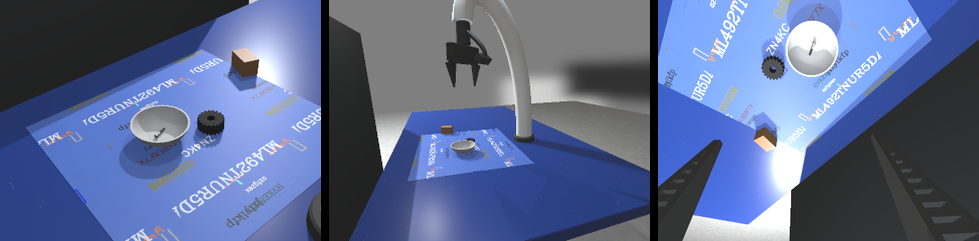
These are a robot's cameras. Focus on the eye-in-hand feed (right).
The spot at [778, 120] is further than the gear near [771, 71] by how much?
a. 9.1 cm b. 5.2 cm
a.

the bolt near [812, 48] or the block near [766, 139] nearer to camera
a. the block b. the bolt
b.

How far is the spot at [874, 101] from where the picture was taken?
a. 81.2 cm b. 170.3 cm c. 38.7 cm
c.

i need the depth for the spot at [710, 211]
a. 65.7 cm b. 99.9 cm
a.

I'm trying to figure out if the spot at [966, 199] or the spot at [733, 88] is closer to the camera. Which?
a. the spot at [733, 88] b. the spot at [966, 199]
a.

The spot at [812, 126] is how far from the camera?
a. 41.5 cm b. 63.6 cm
a.

